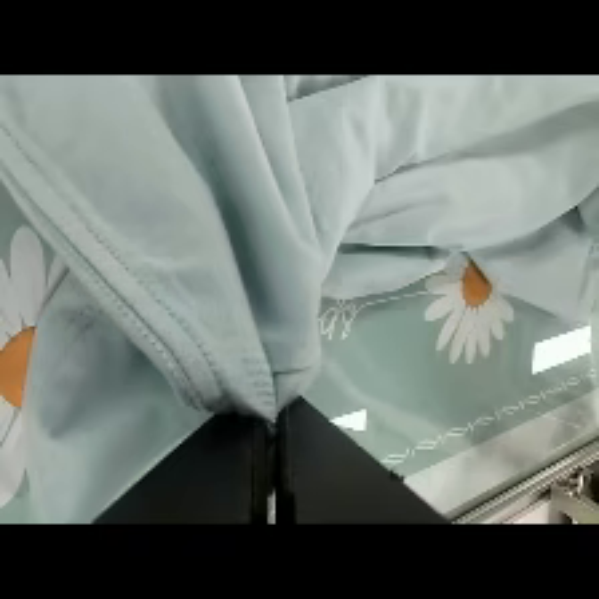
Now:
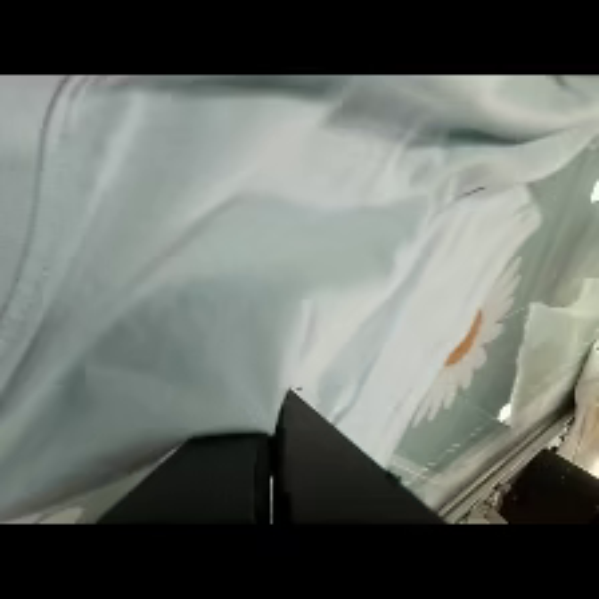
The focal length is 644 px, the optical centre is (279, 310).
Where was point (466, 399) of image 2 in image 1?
[501, 351]
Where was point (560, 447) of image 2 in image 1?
out of view
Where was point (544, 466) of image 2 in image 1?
out of view
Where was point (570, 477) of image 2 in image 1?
out of view
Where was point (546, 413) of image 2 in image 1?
out of view
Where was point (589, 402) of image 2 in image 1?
out of view
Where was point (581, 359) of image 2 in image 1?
out of view
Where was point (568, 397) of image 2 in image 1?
out of view
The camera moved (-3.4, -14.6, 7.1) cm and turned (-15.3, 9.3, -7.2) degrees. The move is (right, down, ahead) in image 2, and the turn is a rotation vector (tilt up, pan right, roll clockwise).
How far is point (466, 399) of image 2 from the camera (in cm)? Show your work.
Same point in image 1: (501, 351)
Lens distortion: small
Without the rotation = (501, 351) rotated by (15.3, -9.3, 7.2) degrees = (395, 200)
Disparity in y = 200 − 399 = -199 px
Pixels from centre = 200 − 310 = -110 px
Depth = (focal length × move down − pixels from centre × move ahead) ÷ disparity = (644 × (-14.6) − (-110) × 7.1) ÷ (-199) = (-9402.4 − (-781)) ÷ (-199) = -8621.4 ÷ (-199) = 43.3 cm
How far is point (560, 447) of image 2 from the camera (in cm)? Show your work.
Same point in image 1: out of view, so can't triangulate
Estimated depth ≈ 69.7 cm
